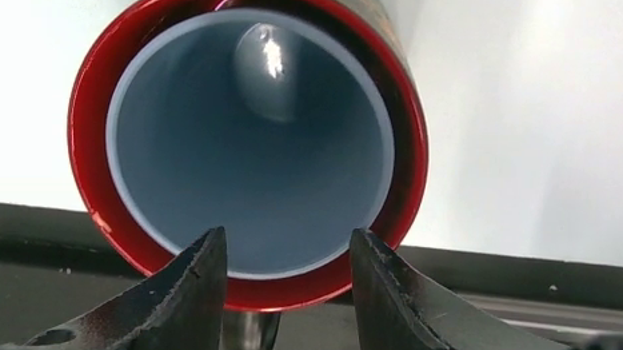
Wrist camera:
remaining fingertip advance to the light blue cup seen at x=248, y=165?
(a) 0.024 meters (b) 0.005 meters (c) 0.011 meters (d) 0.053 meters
d

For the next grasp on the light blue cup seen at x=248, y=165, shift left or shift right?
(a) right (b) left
b

